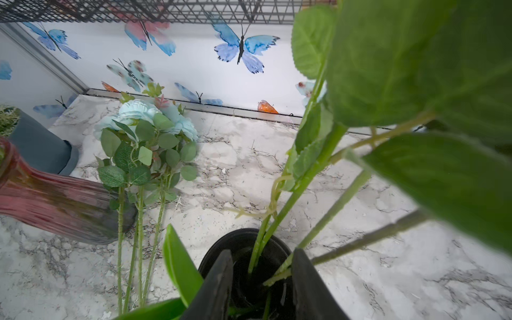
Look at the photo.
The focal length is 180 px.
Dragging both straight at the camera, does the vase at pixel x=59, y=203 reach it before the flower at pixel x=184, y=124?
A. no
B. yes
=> B
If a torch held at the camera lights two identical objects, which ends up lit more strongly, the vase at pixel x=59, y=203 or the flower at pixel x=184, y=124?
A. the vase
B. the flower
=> A
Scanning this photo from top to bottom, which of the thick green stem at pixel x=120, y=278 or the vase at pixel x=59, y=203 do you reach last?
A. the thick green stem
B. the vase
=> A
